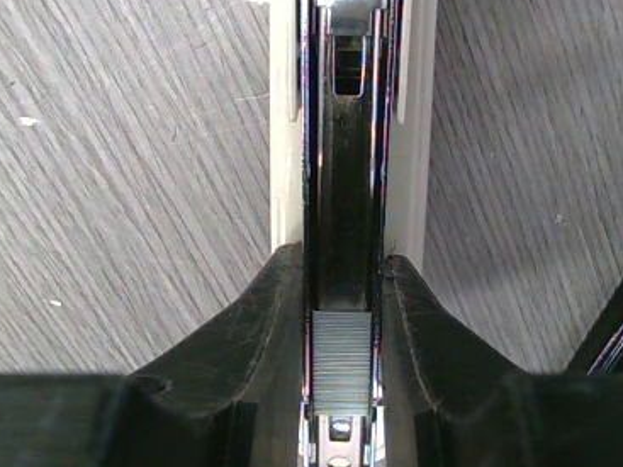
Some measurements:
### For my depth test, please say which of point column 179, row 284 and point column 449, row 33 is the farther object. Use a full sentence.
Comparing point column 179, row 284 with point column 449, row 33, the object at greater depth is point column 179, row 284.

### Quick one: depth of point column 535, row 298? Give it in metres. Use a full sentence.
The camera's distance to point column 535, row 298 comes out to 0.161 m.

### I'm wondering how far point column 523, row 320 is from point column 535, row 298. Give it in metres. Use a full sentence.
The estimated distance from point column 523, row 320 to point column 535, row 298 is 0.007 m.

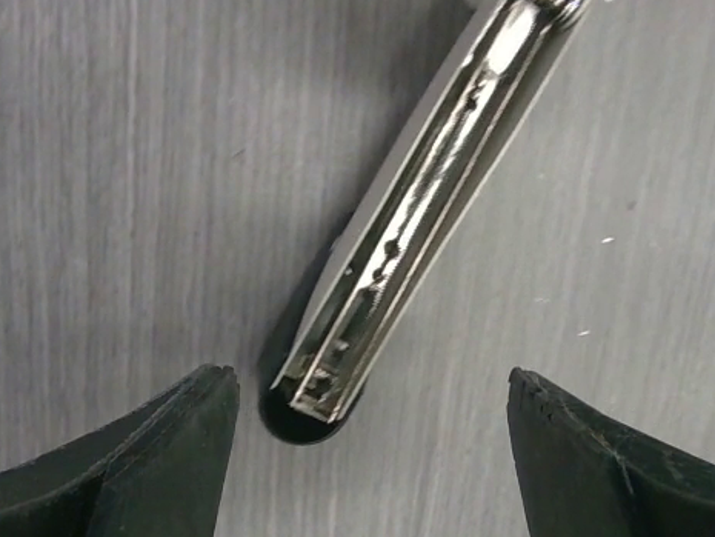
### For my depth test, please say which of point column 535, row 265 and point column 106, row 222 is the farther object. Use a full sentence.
Comparing point column 535, row 265 with point column 106, row 222, the object at greater depth is point column 535, row 265.

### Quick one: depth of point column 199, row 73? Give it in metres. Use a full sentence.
The camera's distance to point column 199, row 73 comes out to 0.171 m.

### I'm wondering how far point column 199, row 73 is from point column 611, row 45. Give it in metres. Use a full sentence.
The estimated distance from point column 199, row 73 to point column 611, row 45 is 0.132 m.

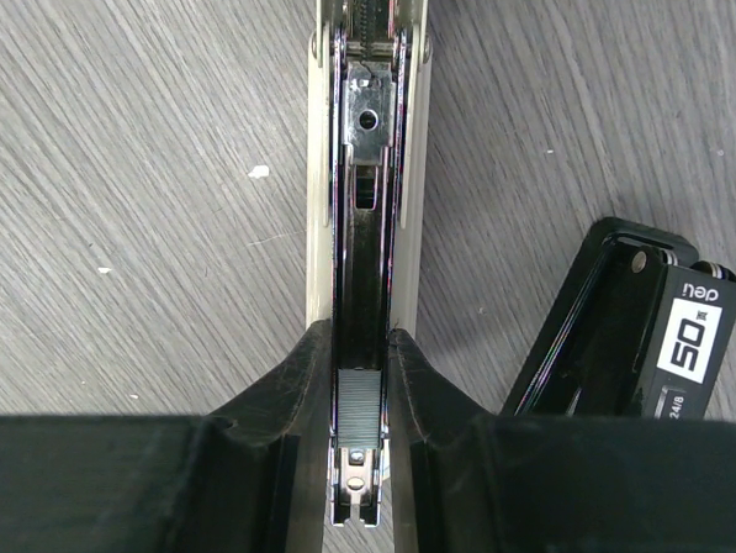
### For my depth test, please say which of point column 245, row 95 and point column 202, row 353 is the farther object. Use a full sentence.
Comparing point column 245, row 95 with point column 202, row 353, the object at greater depth is point column 202, row 353.

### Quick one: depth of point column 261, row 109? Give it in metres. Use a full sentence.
The camera's distance to point column 261, row 109 comes out to 0.135 m.

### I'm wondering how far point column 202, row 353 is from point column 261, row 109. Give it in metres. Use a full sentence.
The estimated distance from point column 202, row 353 to point column 261, row 109 is 0.085 m.

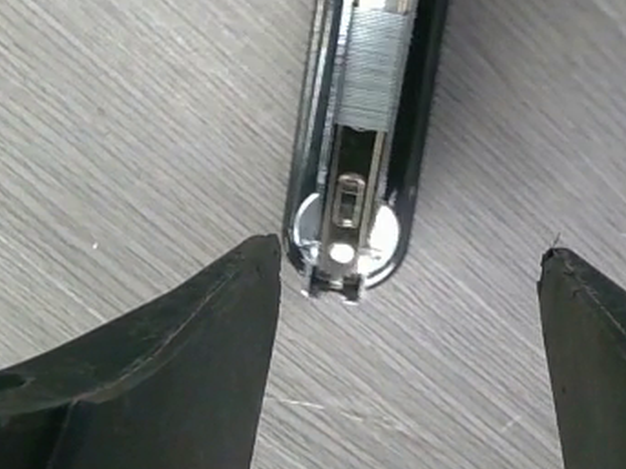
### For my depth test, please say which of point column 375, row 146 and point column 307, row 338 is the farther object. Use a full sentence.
Comparing point column 375, row 146 with point column 307, row 338, the object at greater depth is point column 307, row 338.

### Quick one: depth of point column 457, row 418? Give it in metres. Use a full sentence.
The camera's distance to point column 457, row 418 comes out to 0.236 m.

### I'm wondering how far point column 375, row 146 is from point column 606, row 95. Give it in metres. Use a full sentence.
The estimated distance from point column 375, row 146 to point column 606, row 95 is 0.069 m.

